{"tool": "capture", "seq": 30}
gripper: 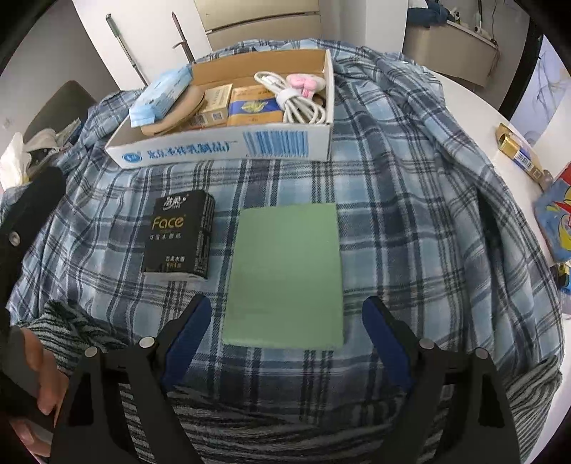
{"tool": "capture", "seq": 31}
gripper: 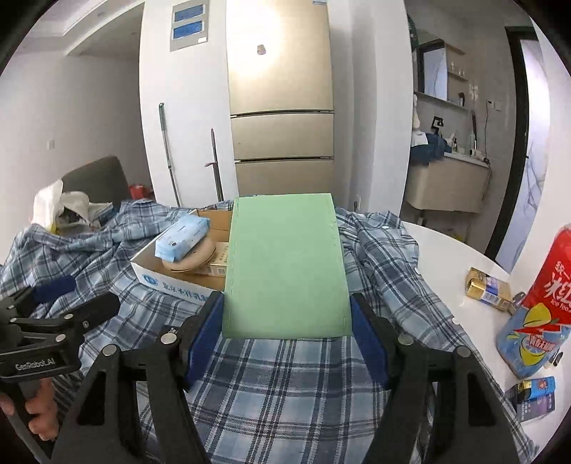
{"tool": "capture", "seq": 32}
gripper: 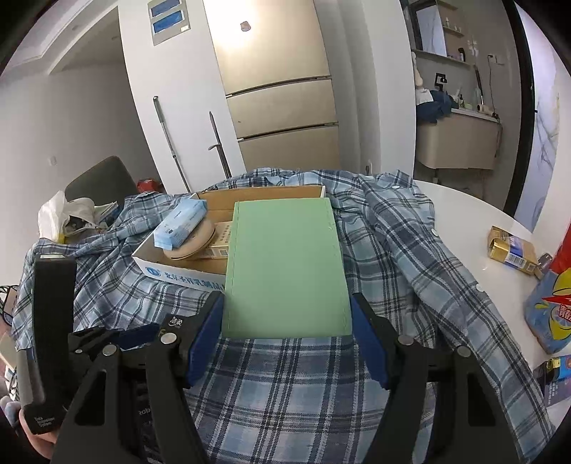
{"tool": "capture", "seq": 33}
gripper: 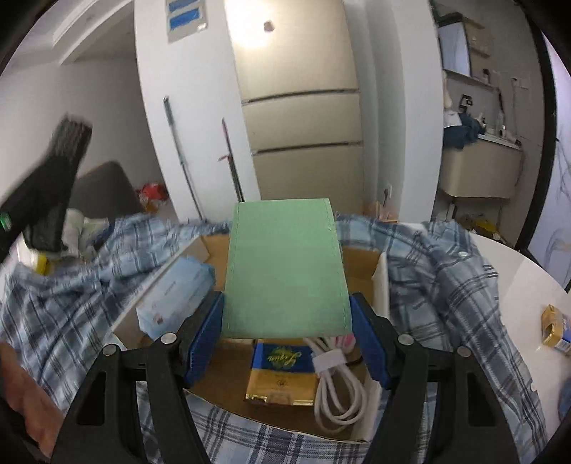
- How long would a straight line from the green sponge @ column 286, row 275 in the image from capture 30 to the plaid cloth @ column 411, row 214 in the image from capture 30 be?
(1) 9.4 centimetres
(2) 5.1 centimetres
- 1
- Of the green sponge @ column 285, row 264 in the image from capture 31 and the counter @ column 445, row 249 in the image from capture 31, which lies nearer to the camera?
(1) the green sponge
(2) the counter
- 1
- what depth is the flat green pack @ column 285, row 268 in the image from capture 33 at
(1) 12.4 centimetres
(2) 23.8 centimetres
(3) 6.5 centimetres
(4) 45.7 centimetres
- 1
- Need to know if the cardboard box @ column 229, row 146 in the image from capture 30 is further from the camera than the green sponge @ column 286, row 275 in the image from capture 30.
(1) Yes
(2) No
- 1
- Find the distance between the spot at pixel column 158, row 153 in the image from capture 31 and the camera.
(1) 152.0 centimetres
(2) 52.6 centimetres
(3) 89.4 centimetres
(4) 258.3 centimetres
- 1
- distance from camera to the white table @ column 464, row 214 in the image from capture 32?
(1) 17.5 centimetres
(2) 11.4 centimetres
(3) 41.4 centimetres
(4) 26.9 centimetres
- 4
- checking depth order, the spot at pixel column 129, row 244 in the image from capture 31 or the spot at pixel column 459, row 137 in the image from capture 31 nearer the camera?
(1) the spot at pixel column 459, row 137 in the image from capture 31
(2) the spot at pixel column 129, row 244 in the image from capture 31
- 2
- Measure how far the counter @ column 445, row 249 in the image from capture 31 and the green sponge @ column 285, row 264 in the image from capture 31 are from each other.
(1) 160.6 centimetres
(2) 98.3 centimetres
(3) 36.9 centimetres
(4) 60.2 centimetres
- 3
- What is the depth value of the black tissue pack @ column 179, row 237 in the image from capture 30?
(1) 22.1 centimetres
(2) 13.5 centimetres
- 2
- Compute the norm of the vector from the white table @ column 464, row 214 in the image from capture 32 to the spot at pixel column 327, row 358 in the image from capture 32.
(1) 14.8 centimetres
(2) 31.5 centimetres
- 2
